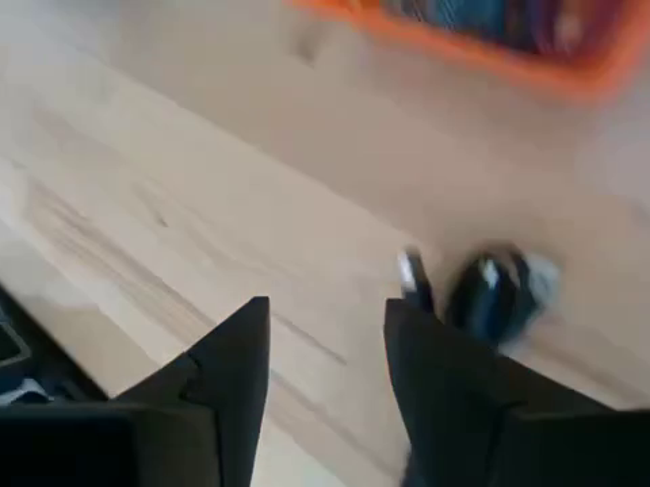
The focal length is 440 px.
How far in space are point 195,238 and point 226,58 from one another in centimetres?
9.8

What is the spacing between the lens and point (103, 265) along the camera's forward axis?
27.3 centimetres

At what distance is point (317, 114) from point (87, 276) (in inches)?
7.41

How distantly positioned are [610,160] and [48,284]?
33.2cm

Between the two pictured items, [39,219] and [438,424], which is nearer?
[438,424]

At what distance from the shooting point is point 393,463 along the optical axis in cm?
20.2

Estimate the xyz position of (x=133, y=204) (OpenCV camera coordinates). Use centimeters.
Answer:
(-11.7, -2.4, 26.0)

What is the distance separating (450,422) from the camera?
75 mm

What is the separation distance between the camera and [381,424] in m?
0.203

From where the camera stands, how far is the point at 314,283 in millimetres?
213

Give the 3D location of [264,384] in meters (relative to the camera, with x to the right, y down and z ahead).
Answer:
(-0.013, 0.031, 0.096)

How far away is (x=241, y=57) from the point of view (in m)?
0.224

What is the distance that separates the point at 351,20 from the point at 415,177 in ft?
0.255

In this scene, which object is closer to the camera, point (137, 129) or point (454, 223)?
point (454, 223)

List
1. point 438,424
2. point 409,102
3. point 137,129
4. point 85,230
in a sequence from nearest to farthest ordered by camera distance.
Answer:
point 438,424
point 409,102
point 137,129
point 85,230

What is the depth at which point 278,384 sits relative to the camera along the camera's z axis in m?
0.224

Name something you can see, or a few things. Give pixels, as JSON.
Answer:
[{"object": "black coiled USB cable", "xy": [493, 291]}]

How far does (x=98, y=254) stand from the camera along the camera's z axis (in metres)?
0.274
